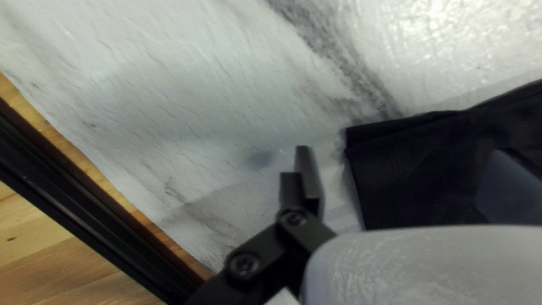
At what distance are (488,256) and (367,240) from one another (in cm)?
2.6

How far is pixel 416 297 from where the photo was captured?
6.5cm

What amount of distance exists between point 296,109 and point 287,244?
0.071 m

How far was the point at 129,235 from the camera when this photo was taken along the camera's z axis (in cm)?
19.7

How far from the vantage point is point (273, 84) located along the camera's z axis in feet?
0.477

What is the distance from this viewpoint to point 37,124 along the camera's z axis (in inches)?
5.98

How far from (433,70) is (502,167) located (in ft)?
0.163

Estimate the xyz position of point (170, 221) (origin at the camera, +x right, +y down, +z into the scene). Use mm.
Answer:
(-60, 42, 195)

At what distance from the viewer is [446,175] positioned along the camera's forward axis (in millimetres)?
180

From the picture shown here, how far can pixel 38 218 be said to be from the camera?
0.197m

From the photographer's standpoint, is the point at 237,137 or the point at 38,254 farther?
the point at 38,254

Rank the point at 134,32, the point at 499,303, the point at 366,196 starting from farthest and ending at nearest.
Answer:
1. the point at 366,196
2. the point at 134,32
3. the point at 499,303

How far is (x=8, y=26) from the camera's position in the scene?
0.124 metres

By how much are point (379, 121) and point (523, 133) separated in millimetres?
72

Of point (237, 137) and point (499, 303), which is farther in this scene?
point (237, 137)

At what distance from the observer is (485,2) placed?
5.16 inches

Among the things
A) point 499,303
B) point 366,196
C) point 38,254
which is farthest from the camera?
point 38,254

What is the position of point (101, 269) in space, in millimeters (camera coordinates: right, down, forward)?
(-122, 84, 232)

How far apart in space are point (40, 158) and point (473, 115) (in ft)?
0.687

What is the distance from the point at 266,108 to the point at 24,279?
225 millimetres

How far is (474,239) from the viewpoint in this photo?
0.258 feet

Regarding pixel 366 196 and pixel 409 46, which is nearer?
pixel 409 46

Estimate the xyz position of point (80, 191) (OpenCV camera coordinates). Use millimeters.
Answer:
(-103, 21, 175)
